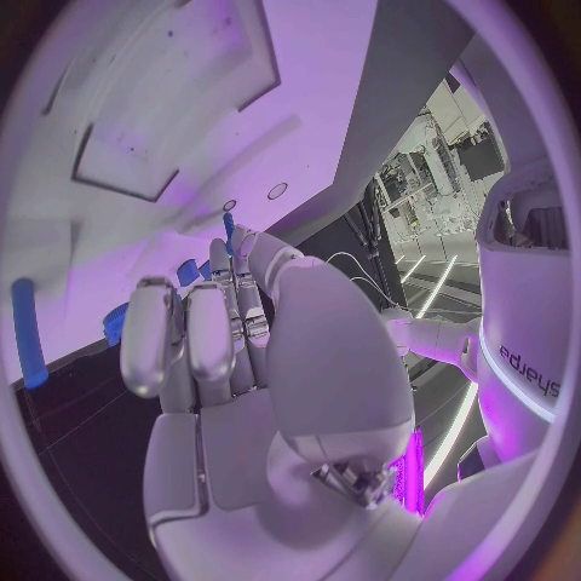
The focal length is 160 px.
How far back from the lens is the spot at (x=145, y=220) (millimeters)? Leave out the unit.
76

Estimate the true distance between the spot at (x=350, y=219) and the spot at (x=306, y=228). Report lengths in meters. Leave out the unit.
0.303

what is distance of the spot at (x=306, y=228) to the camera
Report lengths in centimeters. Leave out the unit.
44.1

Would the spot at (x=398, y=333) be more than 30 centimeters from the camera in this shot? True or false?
true

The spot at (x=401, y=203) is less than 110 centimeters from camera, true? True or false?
false

